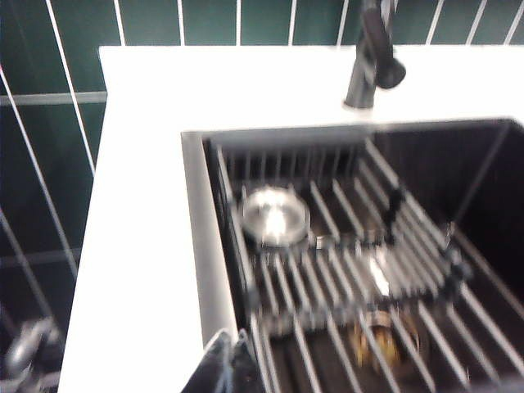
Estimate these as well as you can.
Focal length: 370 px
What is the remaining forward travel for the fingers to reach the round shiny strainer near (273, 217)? 300mm forward.
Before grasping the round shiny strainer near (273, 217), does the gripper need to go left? No.
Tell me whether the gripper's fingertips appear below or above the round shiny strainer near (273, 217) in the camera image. Below.
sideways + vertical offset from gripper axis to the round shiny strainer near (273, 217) 12mm right, then 149mm down.
